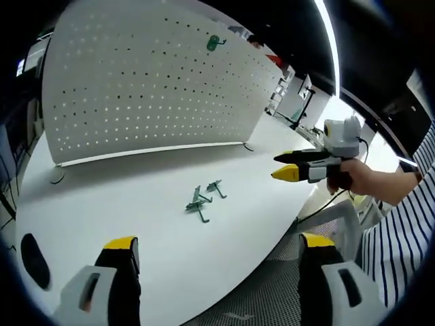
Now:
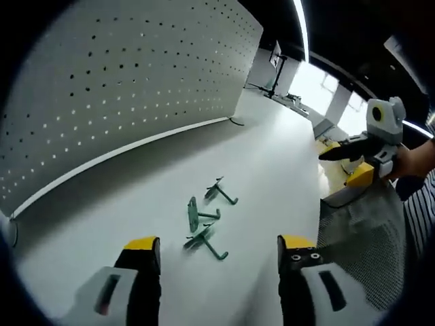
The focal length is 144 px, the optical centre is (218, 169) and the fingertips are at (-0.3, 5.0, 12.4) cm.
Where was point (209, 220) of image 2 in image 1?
[205, 200]
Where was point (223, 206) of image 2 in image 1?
[216, 197]
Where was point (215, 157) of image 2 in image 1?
[221, 168]
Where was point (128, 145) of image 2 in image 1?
[154, 148]
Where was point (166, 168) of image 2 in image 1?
[177, 169]
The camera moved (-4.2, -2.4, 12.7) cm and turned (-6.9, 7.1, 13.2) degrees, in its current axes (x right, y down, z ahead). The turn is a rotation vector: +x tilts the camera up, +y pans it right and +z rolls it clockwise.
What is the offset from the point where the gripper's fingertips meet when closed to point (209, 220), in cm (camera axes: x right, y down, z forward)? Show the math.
Match in image 1: (205, 200)
Lens distortion: small
Without the rotation = (205, 200) rotated by (6.9, -7.1, -13.2) degrees = (193, 187)
Shift in y = 187 - 220 = -33 px
Pixels from centre = 187 - 169 = 18 px
Depth = (focal length × move down - pixels from centre × move ahead) / shift = (144 × (-2.4) - 18 × 12.7) / (-33) = (-345.6 - 228.6) / (-33) = -574.2 / (-33) = 17.4 cm
Right of the camera ≈ -1.1 cm
Down from the camera ≈ 6.5 cm
From the fingertips = (right, down, depth) - fingertips = (-1.1, 6.5, 17.4) - (-0.3, 5.0, 12.4) = (-0.8, 1.5, 5.0) cm
Between the fingers? no
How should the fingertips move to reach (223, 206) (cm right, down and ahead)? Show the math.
Match in image 1: (216, 197)
Lens distortion: small
Without the rotation = (216, 197) rotated by (6.9, -7.1, -13.2) degrees = (203, 181)
Shift in y = 181 - 206 = -25 px
Pixels from centre = 181 - 169 = 12 px
Depth = (focal length × move down - pixels from centre × move ahead) / shift = (144 × (-2.4) - 12 × 12.7) / (-25) = (-345.6 - 152.4) / (-25) = -498 / (-25) = 19.9 cm
Right of the camera ≈ 0.7 cm
Down from the camera ≈ 5.3 cm
From the fingertips = (right, down, depth) - fingertips = (0.7, 5.3, 19.9) - (-0.3, 5.0, 12.4) = (1.0, 0.3, 7.5) cm
Between the fingers? no
